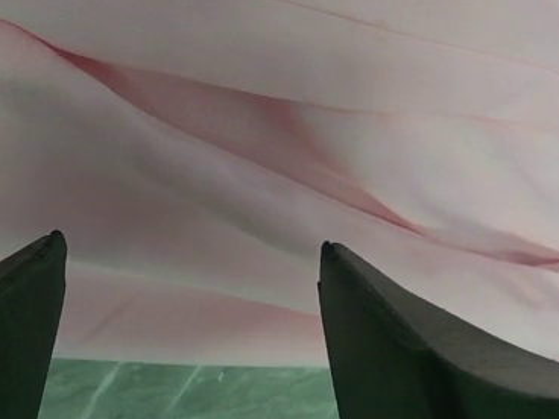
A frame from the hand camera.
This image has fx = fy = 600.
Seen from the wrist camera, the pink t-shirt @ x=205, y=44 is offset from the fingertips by 0.003 m right.
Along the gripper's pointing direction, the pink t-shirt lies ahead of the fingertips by 0.053 m.
